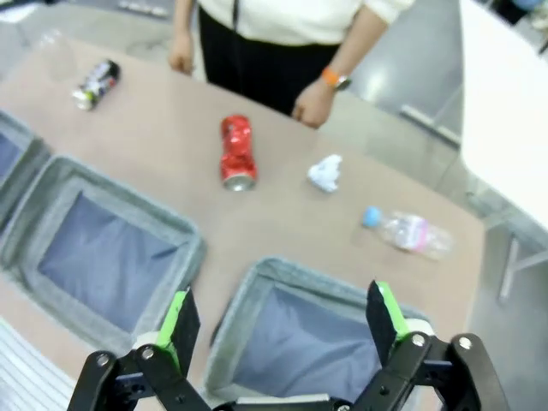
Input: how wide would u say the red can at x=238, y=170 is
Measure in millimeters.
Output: I'd say 46mm.
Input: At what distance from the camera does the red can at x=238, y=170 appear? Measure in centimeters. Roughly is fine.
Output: About 48cm from the camera.
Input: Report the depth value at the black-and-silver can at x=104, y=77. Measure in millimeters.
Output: Close to 529mm.
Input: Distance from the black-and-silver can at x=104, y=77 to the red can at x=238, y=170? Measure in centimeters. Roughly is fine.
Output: I get 36cm.
